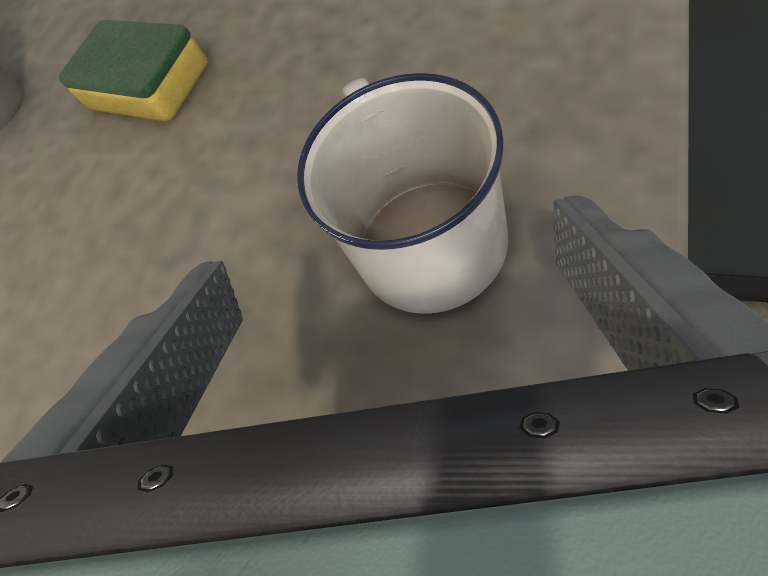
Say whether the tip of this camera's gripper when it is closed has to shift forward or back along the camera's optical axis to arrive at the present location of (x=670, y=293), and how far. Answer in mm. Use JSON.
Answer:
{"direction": "back", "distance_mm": 77}

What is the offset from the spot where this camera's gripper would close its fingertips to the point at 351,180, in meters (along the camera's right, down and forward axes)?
(-0.018, -0.047, 0.093)

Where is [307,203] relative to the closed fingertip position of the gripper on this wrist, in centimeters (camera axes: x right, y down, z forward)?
(-3.4, -2.7, 4.3)

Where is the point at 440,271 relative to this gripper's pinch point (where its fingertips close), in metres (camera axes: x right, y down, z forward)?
(0.023, 0.001, 0.052)

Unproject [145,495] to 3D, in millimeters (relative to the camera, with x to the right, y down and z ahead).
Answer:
(-31, 27, 70)

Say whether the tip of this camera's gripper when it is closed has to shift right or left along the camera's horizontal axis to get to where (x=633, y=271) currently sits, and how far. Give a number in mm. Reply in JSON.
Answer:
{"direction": "right", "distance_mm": 54}

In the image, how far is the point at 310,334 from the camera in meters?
0.294

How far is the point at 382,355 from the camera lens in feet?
0.909

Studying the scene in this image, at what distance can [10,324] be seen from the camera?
1.176ft

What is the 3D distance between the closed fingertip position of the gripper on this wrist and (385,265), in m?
0.047

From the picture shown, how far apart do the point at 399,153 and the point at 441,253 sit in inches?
3.29

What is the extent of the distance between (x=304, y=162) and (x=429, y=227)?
8.7 centimetres

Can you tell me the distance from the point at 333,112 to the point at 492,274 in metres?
0.108

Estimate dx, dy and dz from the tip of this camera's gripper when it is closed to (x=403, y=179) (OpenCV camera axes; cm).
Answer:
(0.9, -5.2, 11.9)

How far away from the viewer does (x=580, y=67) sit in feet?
1.053

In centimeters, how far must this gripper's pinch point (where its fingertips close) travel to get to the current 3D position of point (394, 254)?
3.7

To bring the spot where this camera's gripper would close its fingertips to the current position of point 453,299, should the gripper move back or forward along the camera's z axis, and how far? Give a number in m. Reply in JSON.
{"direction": "forward", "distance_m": 0.079}

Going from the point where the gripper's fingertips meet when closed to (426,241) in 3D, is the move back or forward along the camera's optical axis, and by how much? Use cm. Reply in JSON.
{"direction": "forward", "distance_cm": 2.9}

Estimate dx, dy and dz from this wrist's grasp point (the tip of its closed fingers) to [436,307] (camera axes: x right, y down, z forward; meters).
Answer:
(0.024, 0.018, 0.084)

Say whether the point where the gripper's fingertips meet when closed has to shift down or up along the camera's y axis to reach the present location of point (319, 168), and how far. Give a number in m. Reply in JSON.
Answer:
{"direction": "up", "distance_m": 0.046}
